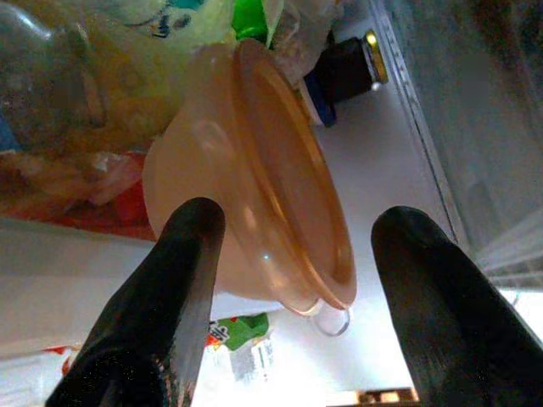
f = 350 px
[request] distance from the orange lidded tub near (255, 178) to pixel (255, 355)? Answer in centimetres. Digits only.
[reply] 41.0
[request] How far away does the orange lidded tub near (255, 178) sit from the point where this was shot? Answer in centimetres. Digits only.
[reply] 10.5
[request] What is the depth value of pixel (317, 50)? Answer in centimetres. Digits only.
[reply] 33.2
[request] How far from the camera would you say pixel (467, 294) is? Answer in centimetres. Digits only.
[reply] 6.5
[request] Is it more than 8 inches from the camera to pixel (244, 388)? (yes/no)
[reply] yes
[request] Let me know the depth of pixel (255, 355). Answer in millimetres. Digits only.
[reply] 457
